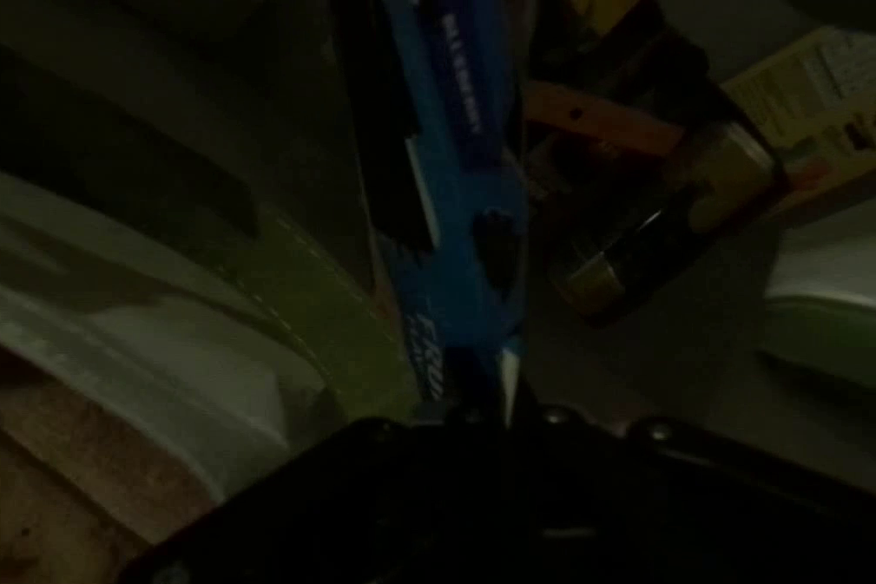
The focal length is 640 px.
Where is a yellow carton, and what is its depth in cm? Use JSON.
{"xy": [830, 104], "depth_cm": 39.2}
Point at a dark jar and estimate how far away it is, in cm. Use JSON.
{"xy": [667, 226], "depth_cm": 39.4}
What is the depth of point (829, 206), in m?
0.409
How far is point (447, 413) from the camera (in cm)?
13.4
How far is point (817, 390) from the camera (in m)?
0.492
